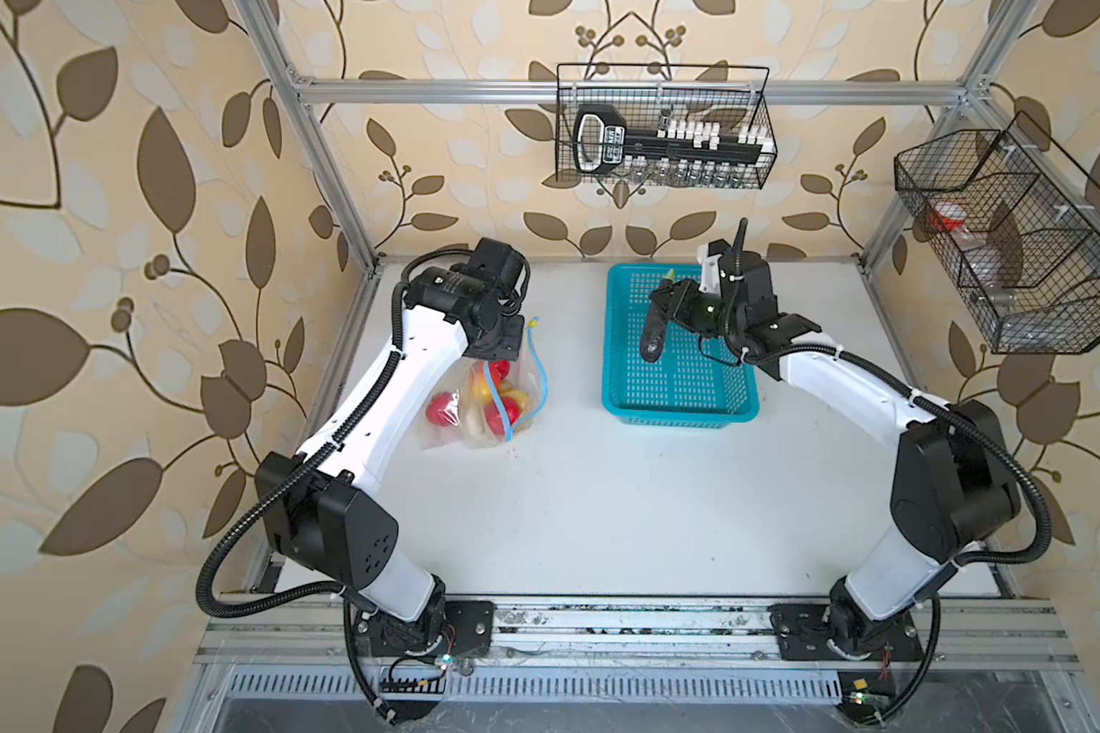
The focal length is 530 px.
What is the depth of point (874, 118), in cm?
99.4
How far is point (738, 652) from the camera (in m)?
0.738
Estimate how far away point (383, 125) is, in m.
1.006
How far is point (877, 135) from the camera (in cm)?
101.7
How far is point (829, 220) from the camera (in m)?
1.175
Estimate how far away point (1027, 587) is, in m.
0.818
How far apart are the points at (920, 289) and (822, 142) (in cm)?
36.5
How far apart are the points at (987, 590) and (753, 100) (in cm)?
85.9
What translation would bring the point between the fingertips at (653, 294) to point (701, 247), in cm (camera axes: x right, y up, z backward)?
7.0, 7.3, 5.2
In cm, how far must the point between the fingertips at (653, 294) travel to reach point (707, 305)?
13.7
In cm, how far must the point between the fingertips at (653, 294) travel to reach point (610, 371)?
15.4
